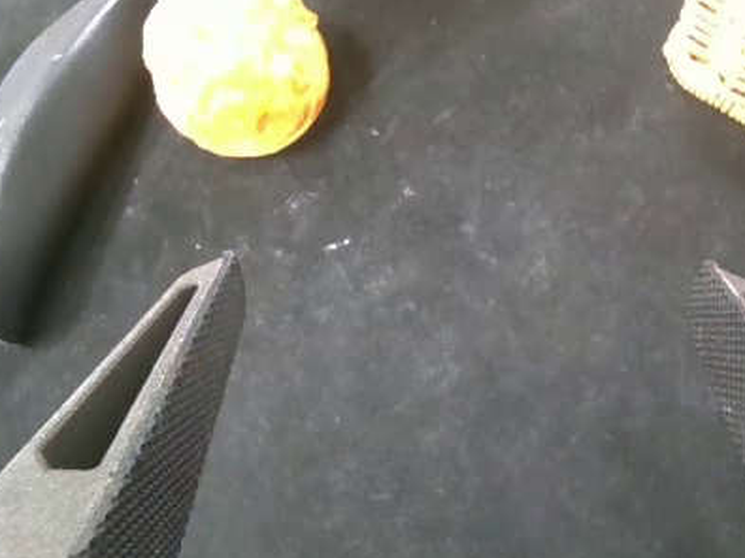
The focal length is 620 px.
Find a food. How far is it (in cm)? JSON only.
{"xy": [232, 42], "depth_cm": 24.2}
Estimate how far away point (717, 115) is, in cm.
23.5
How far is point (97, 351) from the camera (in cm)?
25.7
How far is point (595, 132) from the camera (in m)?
0.244
